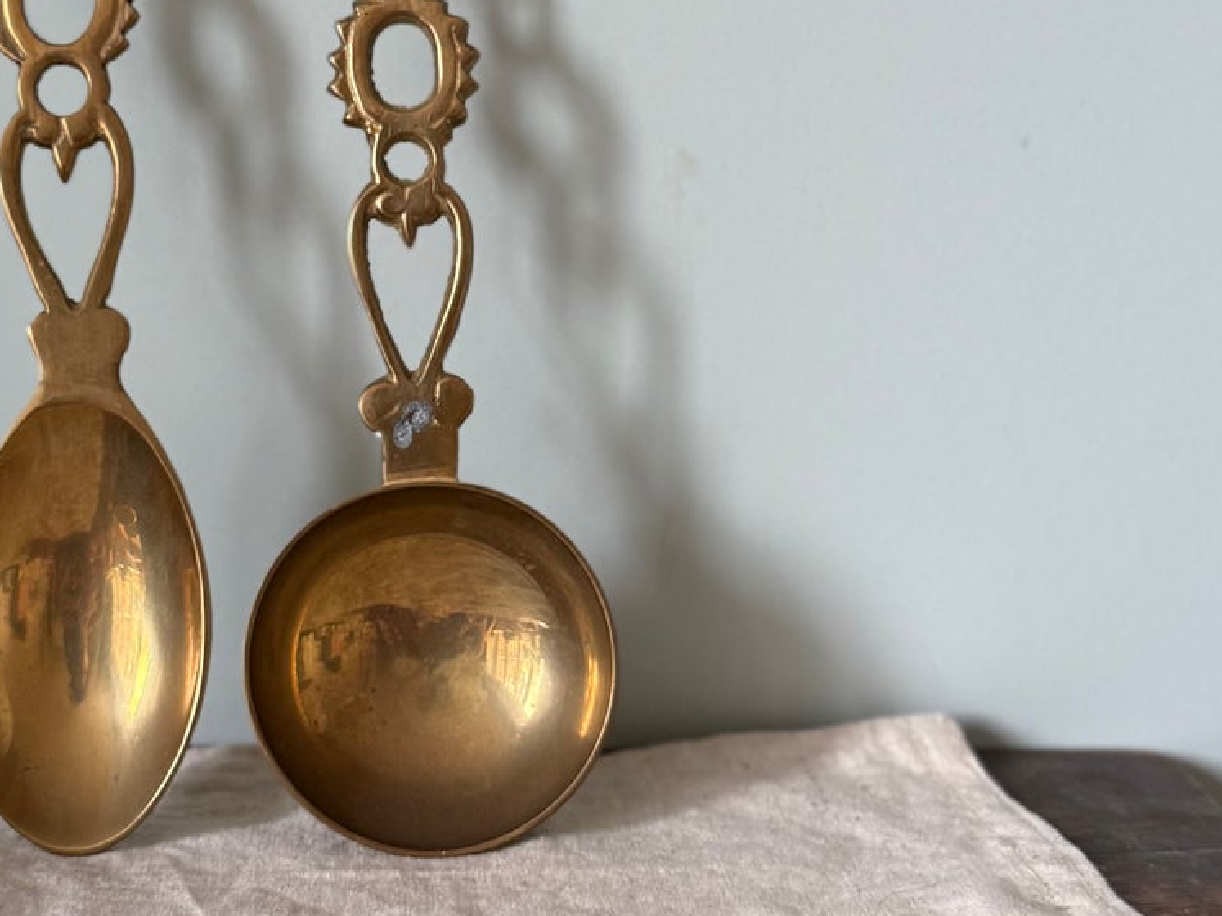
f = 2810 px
Distance of the oval spoon bowl located at <74, 625> relative to the brass ladle located at <77, 453>?
A) 110 mm
B) 60 mm
C) 33 mm
D) 201 mm
C
